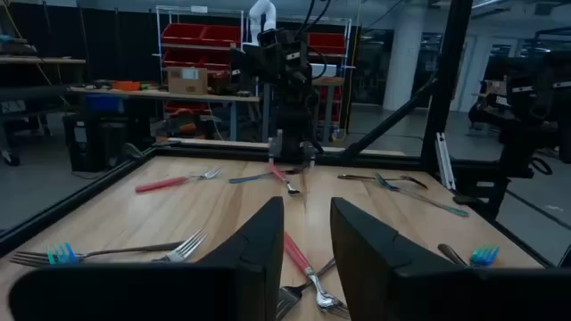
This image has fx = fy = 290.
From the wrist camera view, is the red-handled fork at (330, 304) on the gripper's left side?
Nope
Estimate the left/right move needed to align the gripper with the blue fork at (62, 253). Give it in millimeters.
Around 300mm to the left.
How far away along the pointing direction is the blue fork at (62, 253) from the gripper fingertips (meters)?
Around 0.208m forward.
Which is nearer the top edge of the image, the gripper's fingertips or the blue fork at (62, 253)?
The gripper's fingertips are closer to the top edge than the blue fork at (62, 253).
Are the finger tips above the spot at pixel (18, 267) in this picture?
Yep.
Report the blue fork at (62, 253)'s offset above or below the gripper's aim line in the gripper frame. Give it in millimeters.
Move 179mm down.
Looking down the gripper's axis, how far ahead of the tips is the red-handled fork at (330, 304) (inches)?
About 5.8in, forward only.
